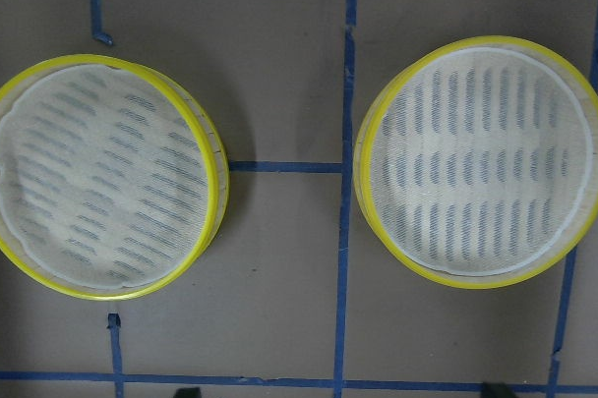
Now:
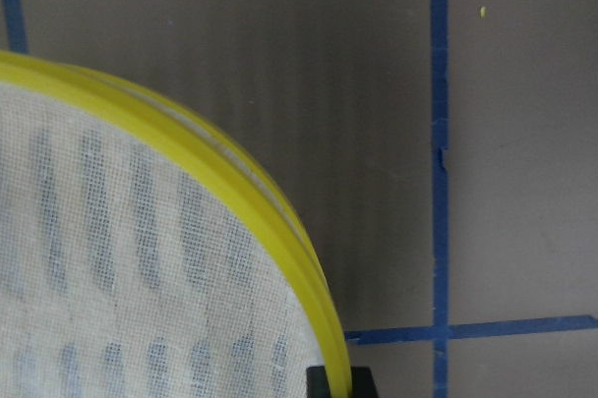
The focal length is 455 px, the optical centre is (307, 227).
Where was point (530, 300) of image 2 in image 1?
out of view
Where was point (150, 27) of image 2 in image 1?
out of view
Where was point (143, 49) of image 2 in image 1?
out of view
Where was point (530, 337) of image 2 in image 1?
out of view
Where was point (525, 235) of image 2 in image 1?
out of view
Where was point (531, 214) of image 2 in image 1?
out of view
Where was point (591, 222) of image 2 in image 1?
out of view
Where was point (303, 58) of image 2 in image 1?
out of view
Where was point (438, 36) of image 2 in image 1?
out of view
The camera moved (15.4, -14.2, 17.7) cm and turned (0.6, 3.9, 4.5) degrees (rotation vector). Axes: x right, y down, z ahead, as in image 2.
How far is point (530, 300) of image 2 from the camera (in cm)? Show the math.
In image 1: out of view, so can't triangulate
Depth ≈ 29.9 cm
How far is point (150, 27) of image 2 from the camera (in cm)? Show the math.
In image 1: out of view, so can't triangulate
Depth ≈ 25.3 cm
